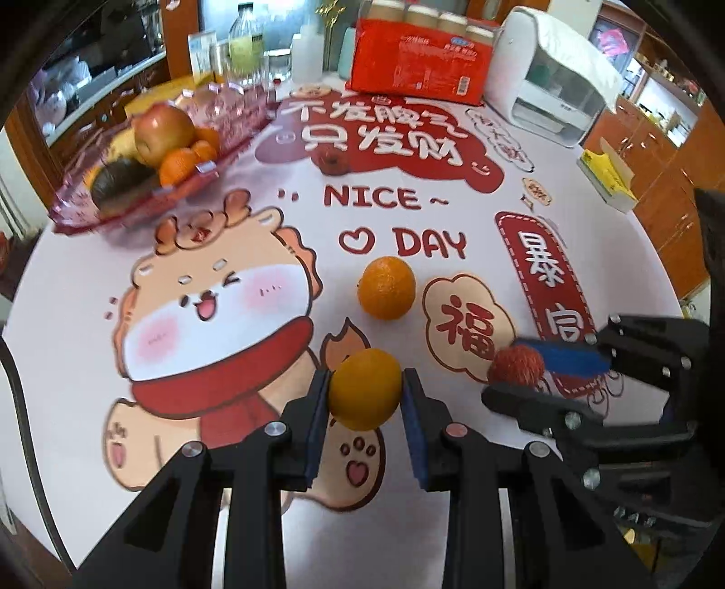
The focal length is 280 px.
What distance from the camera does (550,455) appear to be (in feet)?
0.196

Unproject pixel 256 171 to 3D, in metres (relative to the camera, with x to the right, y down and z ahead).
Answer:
(-0.111, -0.144, 0.256)

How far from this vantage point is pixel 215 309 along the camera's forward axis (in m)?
0.183

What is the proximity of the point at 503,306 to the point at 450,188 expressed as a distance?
147mm

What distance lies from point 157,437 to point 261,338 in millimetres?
106

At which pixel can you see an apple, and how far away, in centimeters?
(164,132), 16.9 centimeters

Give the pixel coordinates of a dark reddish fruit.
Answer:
(332, 160)

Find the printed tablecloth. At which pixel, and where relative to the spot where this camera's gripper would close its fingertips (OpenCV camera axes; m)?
[227, 272], offset (-0.103, -0.062, 0.067)

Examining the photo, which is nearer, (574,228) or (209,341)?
(209,341)

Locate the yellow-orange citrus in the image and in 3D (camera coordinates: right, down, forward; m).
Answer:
(365, 390), at (0.002, 0.032, 0.105)

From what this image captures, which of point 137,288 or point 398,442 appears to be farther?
point 137,288

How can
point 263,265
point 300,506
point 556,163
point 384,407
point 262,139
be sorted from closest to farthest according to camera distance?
point 384,407, point 300,506, point 263,265, point 262,139, point 556,163

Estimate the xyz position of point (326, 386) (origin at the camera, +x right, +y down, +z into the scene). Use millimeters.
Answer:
(-14, 31, 106)

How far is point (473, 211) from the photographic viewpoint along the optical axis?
263 mm

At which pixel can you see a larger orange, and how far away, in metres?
[385,288], 0.169 metres

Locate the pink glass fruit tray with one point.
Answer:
[81, 204]

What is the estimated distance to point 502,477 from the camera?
0.206ft

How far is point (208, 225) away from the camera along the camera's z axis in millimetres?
217

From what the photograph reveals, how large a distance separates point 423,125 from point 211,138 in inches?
11.68

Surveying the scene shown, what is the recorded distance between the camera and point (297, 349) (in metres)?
0.178

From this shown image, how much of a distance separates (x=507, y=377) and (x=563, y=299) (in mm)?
178

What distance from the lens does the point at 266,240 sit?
0.705 ft

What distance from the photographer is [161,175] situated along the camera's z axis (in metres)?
0.180
